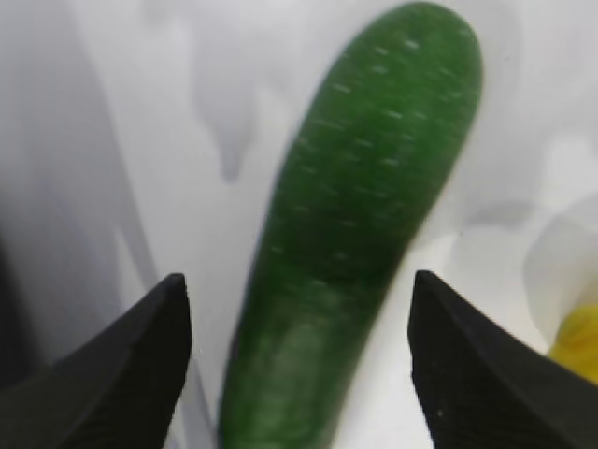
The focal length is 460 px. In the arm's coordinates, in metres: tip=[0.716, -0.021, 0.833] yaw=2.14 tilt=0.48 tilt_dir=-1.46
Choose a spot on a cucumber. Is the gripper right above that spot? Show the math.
Cucumber: pixel (378, 142)
Where the gripper would land: (303, 297)
Error right in the picture ≈ 0.018 m
Error up in the picture ≈ 0.042 m
Picture right, in the arm's axes = (cos(yaw), sin(yaw)) = (cos(2.14), sin(2.14)) = (-0.539, 0.842)
Picture up, in the arm's axes = (-sin(yaw), cos(yaw)) = (-0.842, -0.539)
Move = error right × picture right + error up × picture up = 0.018 × (-0.539, 0.842) + 0.042 × (-0.842, -0.539) = (-0.045, -0.007) m
New position = tip + move = (0.716, -0.021) + (-0.045, -0.007) = (0.671, -0.028) m
Distance to move = √((-0.045)² + (-0.007)²) = 0.046 m
Lined up (within 0.02 m)? 0.046 ≥ 0.02, so no
